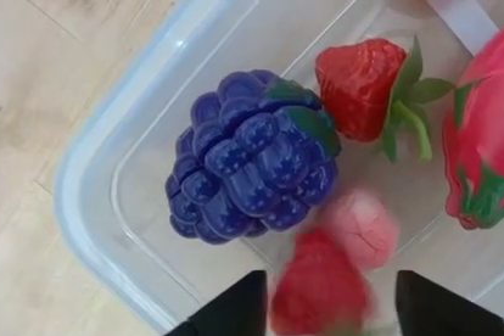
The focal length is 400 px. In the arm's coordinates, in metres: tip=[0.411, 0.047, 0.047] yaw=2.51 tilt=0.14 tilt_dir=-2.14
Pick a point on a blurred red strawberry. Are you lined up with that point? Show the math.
Blurred red strawberry: at (320, 290)
Where the gripper would land: (335, 291)
Gap right in the image ≈ -0.005 m
Gap up in the image ≈ 0.003 m
Image right, in the arm's axes = (cos(yaw), sin(yaw)) = (cos(2.51), sin(2.51)) = (-0.807, 0.590)
Image up, in the arm's axes = (-sin(yaw), cos(yaw)) = (-0.590, -0.807)
Move = gap right × image right + gap up × image up = -0.005 × (-0.807, 0.590) + 0.003 × (-0.590, -0.807) = (0.002, -0.005) m
New position = tip + move = (0.411, 0.047) + (0.002, -0.005) = (0.413, 0.042) m
Length of the move = √(0.002² + (-0.005)²) = 0.005 m
Lined up (within 0.02 m)? 0.005 < 0.02, so yes
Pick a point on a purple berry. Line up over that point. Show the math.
Purple berry: at (247, 155)
Where the gripper would land: (335, 291)
Gap right in the image ≈ -0.024 m
Gap up in the image ≈ 0.037 m
Image right, in the arm's axes = (cos(yaw), sin(yaw)) = (cos(2.51), sin(2.51)) = (-0.807, 0.590)
Image up, in the arm's axes = (-sin(yaw), cos(yaw)) = (-0.590, -0.807)
Move = gap right × image right + gap up × image up = -0.024 × (-0.807, 0.590) + 0.037 × (-0.590, -0.807) = (-0.002, -0.044) m
New position = tip + move = (0.411, 0.047) + (-0.002, -0.044) = (0.409, 0.003) m
Length of the move = √((-0.002)² + (-0.044)²) = 0.044 m
Lined up already (within 0.02 m)? 0.044 ≥ 0.02, so no
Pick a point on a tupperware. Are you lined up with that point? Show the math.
Tupperware: at (115, 183)
Where the gripper would land: (335, 291)
Gap right in the image ≈ -0.085 m
Gap up in the image ≈ 0.025 m
Image right, in the arm's axes = (cos(yaw), sin(yaw)) = (cos(2.51), sin(2.51)) = (-0.807, 0.590)
Image up, in the arm's axes = (-sin(yaw), cos(yaw)) = (-0.590, -0.807)
Move = gap right × image right + gap up × image up = -0.085 × (-0.807, 0.590) + 0.025 × (-0.590, -0.807) = (0.054, -0.070) m
New position = tip + move = (0.411, 0.047) + (0.054, -0.070) = (0.465, -0.023) m
Length of the move = √(0.054² + (-0.070)²) = 0.088 m
Lined up (within 0.02 m)? 0.088 ≥ 0.02, so no
